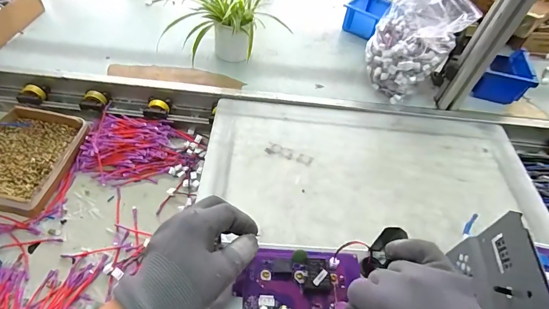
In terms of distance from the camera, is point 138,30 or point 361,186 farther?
point 138,30

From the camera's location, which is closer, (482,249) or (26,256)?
(482,249)

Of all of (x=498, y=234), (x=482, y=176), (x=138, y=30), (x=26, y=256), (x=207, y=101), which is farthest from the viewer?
(x=138, y=30)

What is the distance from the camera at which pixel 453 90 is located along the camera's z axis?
718 mm

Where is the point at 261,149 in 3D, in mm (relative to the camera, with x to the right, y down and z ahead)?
(-29, -10, 647)

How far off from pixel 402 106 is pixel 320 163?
9.58 inches

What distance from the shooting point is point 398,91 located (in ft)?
2.450

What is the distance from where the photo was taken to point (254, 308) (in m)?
0.342

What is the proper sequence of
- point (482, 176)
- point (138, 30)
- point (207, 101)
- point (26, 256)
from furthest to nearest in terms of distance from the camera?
point (138, 30)
point (207, 101)
point (482, 176)
point (26, 256)

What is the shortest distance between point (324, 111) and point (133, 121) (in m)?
0.419

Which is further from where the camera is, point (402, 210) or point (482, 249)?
point (402, 210)

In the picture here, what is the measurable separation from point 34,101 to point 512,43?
1188mm

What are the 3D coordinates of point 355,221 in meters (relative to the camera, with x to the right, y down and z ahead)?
(0.128, 0.107, 0.570)

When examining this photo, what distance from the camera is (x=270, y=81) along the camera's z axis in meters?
0.765

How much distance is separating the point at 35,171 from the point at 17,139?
0.104 metres

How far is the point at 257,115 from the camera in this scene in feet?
2.303

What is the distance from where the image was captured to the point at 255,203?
576 mm

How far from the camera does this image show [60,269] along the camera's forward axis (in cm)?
54.6

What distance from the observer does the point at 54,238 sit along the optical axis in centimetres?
57.6

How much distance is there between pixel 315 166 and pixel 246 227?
1.058 ft

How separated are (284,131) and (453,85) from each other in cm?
35.4

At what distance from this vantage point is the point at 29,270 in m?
0.539

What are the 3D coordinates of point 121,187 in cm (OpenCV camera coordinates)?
(-31.2, 6.7, 65.0)
